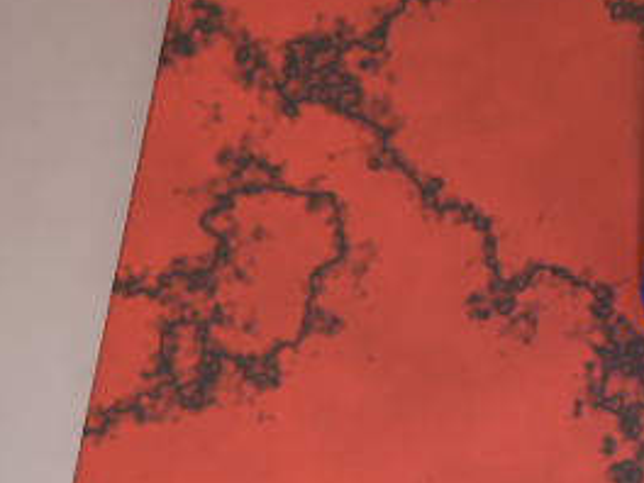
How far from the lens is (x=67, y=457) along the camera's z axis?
1038mm

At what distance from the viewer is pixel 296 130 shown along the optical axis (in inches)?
15.73

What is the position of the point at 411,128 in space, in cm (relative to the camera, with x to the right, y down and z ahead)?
(3.7, -4.5, 40.5)

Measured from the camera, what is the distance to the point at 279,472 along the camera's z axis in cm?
40.6

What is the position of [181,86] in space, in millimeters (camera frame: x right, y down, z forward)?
(-54, -59, 393)

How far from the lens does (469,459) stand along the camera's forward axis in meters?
0.416

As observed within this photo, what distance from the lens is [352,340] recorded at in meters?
0.407

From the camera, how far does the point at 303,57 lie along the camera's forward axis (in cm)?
39.8

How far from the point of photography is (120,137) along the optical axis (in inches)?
40.49

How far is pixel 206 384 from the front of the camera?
0.400 m

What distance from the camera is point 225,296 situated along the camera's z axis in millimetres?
400
